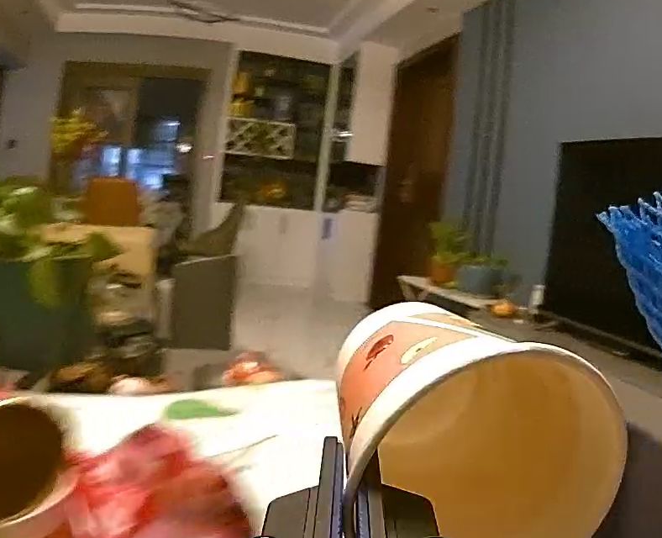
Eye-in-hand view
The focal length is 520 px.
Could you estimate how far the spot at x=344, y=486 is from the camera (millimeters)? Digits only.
98
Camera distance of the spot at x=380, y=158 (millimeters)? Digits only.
4606
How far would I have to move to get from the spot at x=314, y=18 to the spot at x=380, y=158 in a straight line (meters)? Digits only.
1.489
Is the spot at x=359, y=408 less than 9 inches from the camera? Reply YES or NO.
YES
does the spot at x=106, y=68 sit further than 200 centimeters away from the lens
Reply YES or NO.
YES
